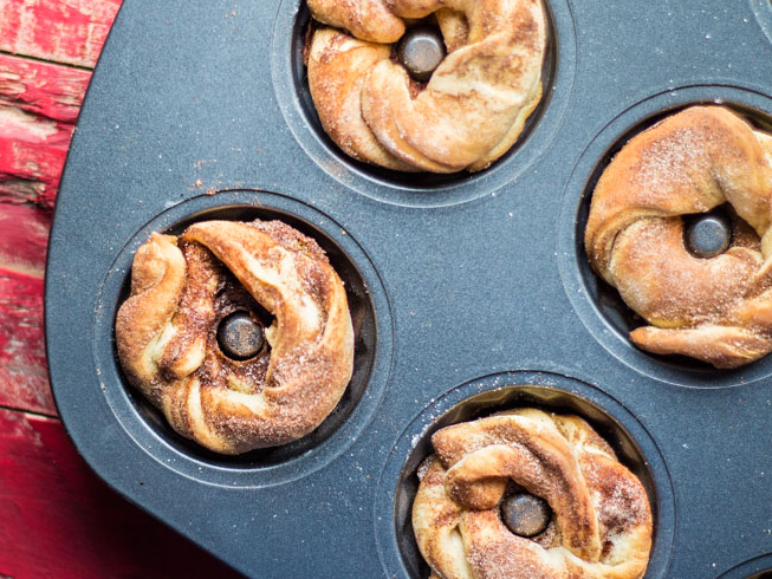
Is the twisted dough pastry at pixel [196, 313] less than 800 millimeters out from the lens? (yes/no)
yes
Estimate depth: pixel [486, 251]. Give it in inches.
~15 inches
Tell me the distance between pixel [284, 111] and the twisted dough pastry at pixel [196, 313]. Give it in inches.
~3 inches
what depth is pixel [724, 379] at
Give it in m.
~0.37 meters
